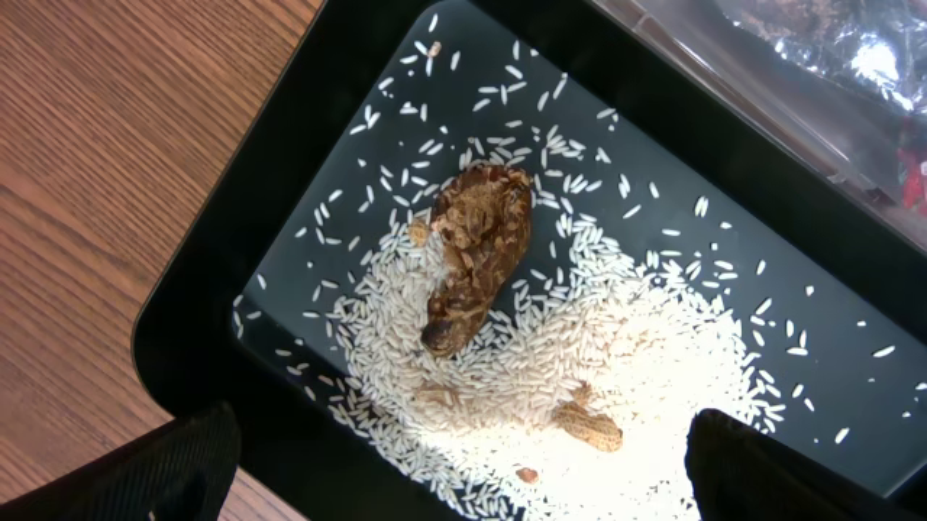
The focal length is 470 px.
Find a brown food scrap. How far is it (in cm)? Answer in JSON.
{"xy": [481, 214], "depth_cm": 15.5}
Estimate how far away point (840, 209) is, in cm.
12.7
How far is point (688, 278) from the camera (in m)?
0.169
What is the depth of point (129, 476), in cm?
6.5
